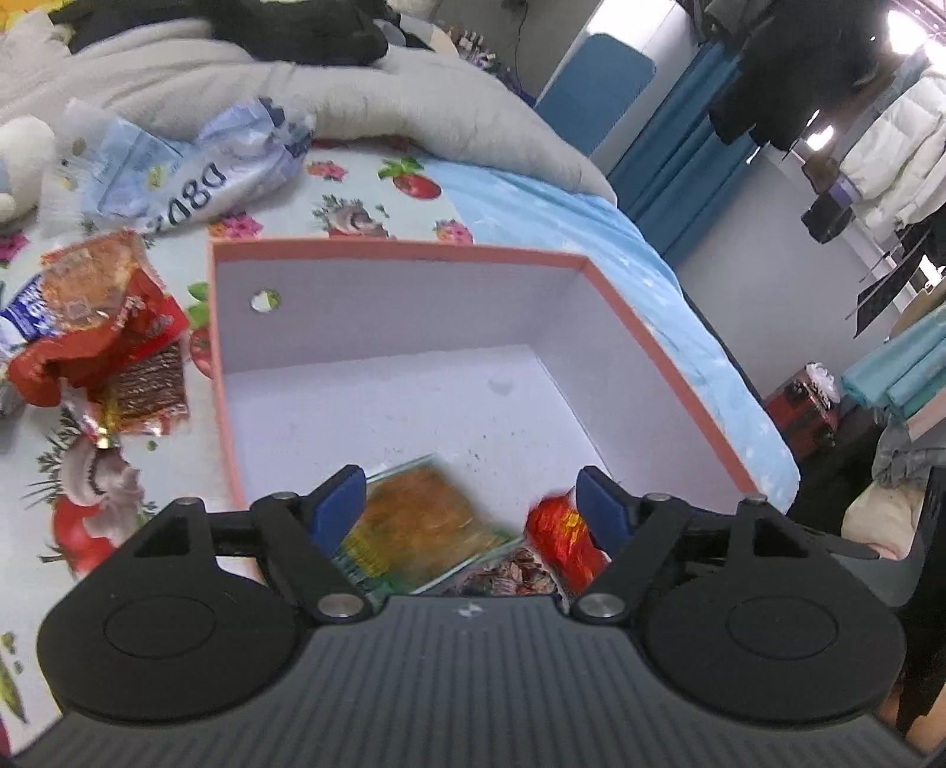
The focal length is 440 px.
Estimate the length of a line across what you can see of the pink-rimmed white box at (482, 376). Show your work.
Real size ≈ 17.4 cm
Edges: (475, 488), (491, 247)
Apparent size = sqrt((491 - 475)^2 + (488 - 247)^2) = 242 px
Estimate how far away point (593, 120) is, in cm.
139.8
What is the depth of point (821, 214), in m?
1.08
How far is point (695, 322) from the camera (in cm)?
69.2
